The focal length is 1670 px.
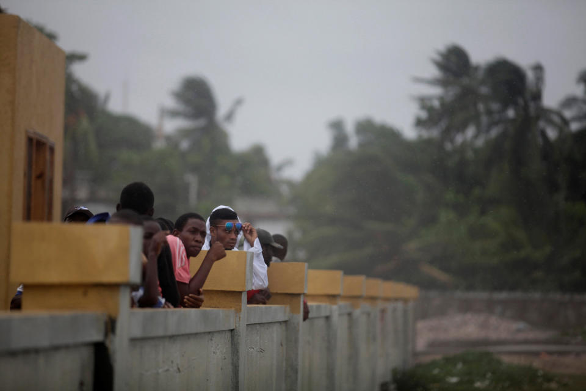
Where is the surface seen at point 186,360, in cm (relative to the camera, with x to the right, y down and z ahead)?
(-61, 95, 955)

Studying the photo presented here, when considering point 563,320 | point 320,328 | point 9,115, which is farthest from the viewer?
point 563,320

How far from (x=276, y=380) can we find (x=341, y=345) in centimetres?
651

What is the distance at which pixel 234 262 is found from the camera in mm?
10953

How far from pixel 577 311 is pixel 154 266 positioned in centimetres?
6336

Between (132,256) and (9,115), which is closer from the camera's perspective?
(132,256)

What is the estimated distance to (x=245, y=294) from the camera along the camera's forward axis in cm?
1128

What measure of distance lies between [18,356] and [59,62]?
1193cm

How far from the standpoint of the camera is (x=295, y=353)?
14.5 metres

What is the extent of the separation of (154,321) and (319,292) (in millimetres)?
10042

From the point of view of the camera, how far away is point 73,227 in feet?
22.7

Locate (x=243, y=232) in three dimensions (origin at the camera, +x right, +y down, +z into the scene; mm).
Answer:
(-387, 291, 13133)

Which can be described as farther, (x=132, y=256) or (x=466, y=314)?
(x=466, y=314)

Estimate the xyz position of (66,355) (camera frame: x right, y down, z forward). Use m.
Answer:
(-0.94, 0.66, 6.93)

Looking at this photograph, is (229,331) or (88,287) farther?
(229,331)

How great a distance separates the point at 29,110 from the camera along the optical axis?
1558cm

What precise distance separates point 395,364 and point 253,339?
22.7 meters

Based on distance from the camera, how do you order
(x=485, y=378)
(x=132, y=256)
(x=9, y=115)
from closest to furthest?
(x=132, y=256)
(x=9, y=115)
(x=485, y=378)

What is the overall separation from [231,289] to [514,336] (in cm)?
5637

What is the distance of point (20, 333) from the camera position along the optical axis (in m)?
6.22

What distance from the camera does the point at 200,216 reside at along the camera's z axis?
1169 cm

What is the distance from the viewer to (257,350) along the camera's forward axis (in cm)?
1256

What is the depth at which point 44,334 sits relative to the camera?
6.48 m
